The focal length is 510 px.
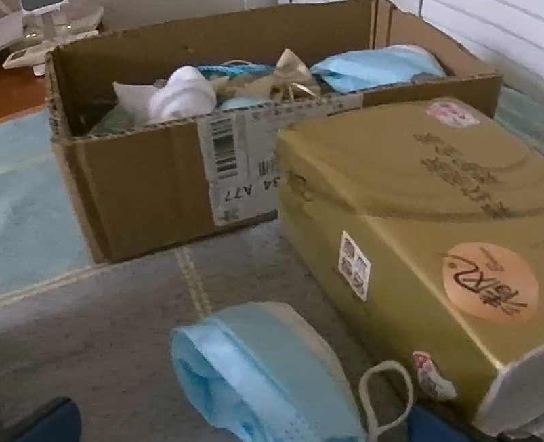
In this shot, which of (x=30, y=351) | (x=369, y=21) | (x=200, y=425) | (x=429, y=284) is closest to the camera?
(x=429, y=284)

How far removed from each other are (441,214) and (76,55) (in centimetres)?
23.5

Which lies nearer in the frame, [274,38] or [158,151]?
[158,151]

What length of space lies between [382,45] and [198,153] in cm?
19.5

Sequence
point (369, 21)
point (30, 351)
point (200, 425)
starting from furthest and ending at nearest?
point (369, 21), point (30, 351), point (200, 425)

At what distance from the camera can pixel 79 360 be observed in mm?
184

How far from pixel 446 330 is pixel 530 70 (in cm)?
34.6

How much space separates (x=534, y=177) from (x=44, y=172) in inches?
10.62

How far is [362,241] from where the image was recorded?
162 millimetres

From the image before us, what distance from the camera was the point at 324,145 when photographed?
187mm

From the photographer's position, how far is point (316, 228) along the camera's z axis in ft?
0.633

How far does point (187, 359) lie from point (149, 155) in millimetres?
86

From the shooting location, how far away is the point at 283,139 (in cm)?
19.8

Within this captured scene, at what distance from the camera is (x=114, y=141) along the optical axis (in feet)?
0.613

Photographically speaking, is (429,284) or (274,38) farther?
(274,38)

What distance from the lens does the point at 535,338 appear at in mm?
116

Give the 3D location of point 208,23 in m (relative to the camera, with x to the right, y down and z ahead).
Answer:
(-0.038, -0.126, 0.302)

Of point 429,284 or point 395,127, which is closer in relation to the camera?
point 429,284

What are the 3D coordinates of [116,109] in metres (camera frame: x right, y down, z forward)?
(-0.090, -0.068, 0.284)

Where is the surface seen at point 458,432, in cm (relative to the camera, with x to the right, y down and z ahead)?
(4.4, 4.7, 10.3)

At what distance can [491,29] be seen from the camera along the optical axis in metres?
0.407

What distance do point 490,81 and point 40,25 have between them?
0.639 metres

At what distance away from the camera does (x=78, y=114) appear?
298 mm
